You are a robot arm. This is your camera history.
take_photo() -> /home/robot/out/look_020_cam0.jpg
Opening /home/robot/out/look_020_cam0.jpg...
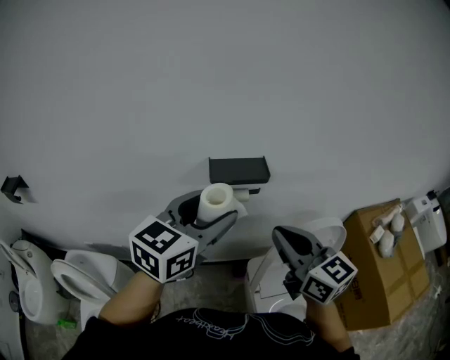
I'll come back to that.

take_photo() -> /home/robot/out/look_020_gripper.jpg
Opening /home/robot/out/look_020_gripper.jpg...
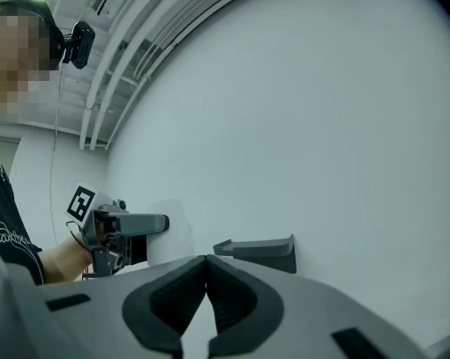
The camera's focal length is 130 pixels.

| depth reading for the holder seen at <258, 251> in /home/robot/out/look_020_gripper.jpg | 22.9 cm |
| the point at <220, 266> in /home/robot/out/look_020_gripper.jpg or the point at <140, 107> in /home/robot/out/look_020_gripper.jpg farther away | The point at <140, 107> in /home/robot/out/look_020_gripper.jpg |
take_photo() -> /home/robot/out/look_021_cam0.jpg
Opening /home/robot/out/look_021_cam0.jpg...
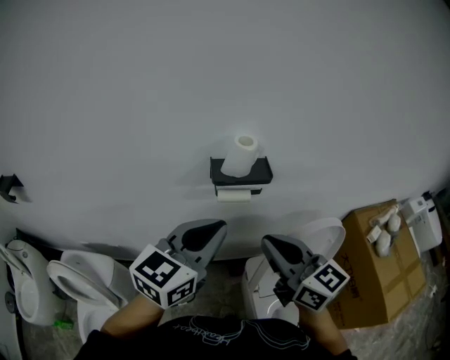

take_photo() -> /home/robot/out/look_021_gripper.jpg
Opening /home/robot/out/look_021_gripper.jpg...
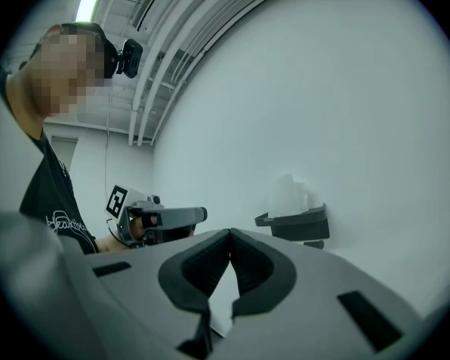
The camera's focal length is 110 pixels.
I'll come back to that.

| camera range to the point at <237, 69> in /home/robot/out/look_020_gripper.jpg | 46.4 cm |
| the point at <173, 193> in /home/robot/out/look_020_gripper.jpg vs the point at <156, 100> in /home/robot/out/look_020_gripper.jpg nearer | The point at <173, 193> in /home/robot/out/look_020_gripper.jpg |
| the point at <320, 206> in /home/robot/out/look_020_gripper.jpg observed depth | 26.4 cm |
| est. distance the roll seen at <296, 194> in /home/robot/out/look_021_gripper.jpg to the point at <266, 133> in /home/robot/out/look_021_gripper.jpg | 22.6 cm |
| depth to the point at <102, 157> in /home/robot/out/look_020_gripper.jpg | 173.1 cm |
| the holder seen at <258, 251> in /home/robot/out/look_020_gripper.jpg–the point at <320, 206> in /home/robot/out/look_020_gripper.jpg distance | 16.8 cm |
